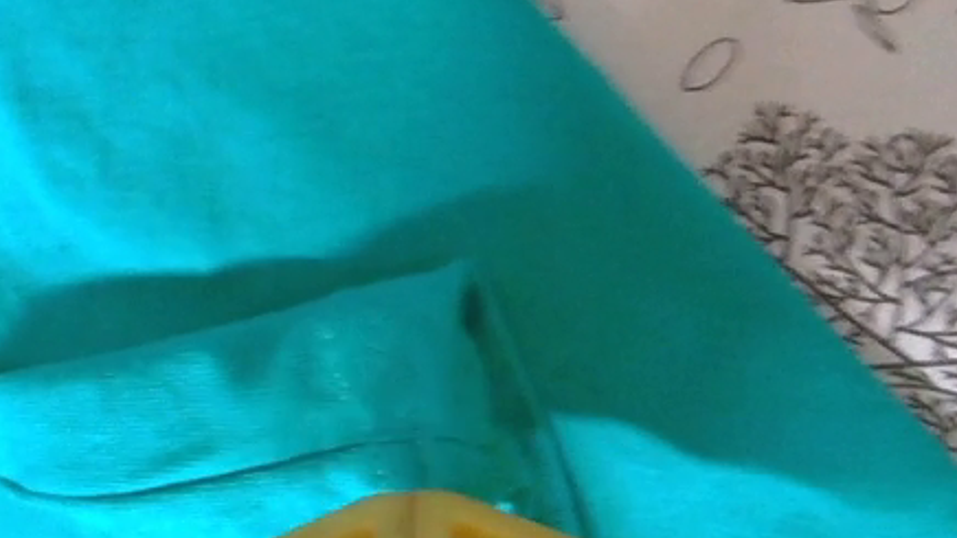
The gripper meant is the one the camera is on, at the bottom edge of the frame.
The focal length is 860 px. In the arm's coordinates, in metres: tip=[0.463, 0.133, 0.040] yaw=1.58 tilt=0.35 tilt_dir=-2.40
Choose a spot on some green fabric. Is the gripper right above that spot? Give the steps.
Green fabric: pixel (163, 207)
Where the gripper would land: (436, 474)
Error right in the picture ≈ -0.038 m
Error up in the picture ≈ 0.032 m
Picture right, in the arm's axes = (cos(yaw), sin(yaw)) = (cos(1.58), sin(1.58)) = (-0.009, 1.000)
Picture up, in the arm's axes = (-sin(yaw), cos(yaw)) = (-1.000, -0.009)
Move = error right · picture right + error up · picture up = -0.038 · (-0.009, 1.000) + 0.032 · (-1.000, -0.009) = (-0.032, -0.038) m
Goal = tip + move = (0.463, 0.133) + (-0.032, -0.038) = (0.431, 0.095) m
Length of the move = √((-0.032)² + (-0.038)²) = 0.050 m
Lined up (within 0.02 m)? 0.050 ≥ 0.02, so no
